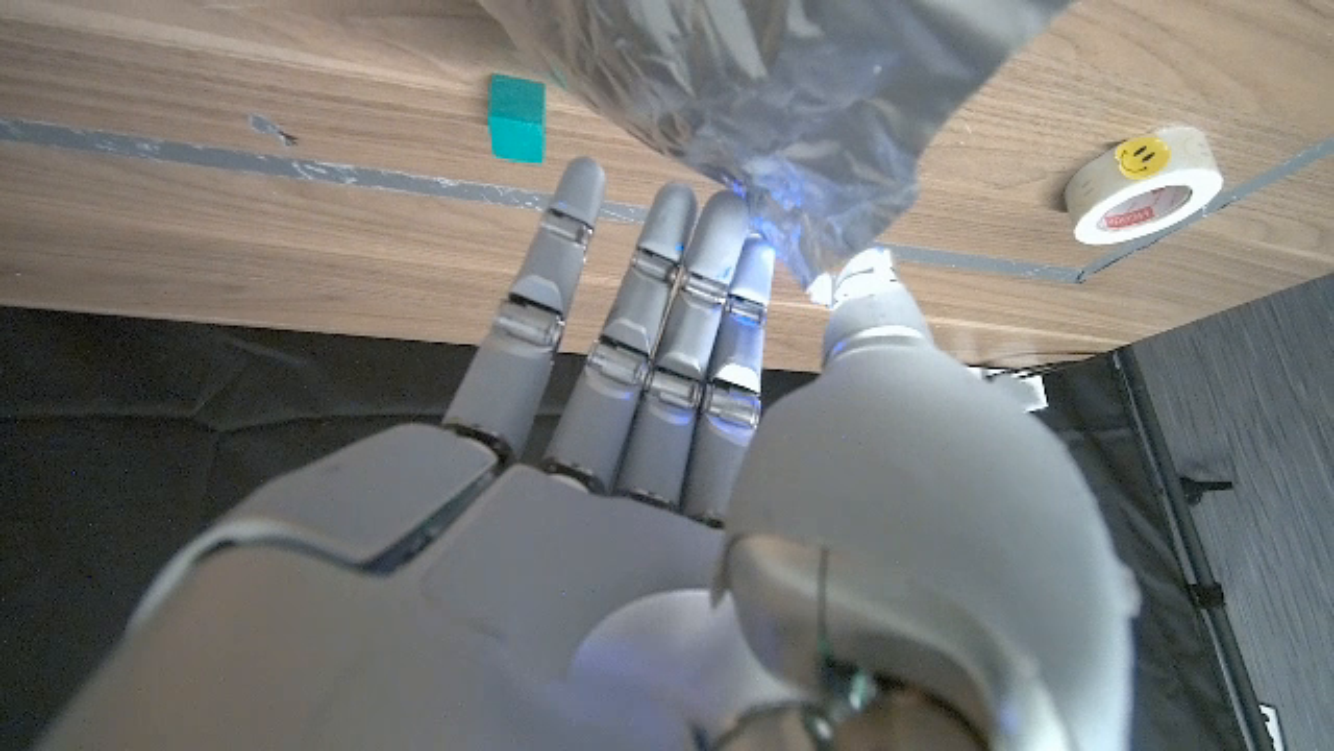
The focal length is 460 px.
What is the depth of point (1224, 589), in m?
0.586
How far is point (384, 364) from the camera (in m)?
0.507
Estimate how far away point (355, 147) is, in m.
0.273
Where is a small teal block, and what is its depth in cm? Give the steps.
Position in the image: (515, 113)
Edge pixels: (488, 117), (542, 117)
Apparent size = 542 - 488 = 54 px
True size ~ 2.6 cm
Distance from the camera = focal length * true size / apparent size = 460 * 2.6 / 54 = 22.1 cm
